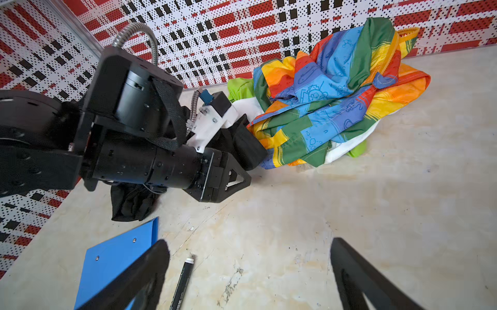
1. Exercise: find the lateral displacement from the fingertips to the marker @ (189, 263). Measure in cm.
10.7 centimetres to the left
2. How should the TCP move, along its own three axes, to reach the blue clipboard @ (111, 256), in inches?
11.1 inches to the left / 9.9 inches down / 6.5 inches forward
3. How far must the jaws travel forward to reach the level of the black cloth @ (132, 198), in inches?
9.6 inches
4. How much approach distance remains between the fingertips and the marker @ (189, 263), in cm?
12.8 centimetres
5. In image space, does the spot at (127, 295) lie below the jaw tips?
Yep
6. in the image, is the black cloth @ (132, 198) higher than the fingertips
Yep
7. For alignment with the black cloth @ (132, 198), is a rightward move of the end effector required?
Nope
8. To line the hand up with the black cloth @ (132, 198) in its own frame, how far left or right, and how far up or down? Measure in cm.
26.3 centimetres to the left / 17.5 centimetres down
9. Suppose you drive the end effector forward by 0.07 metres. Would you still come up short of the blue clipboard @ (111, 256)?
Yep
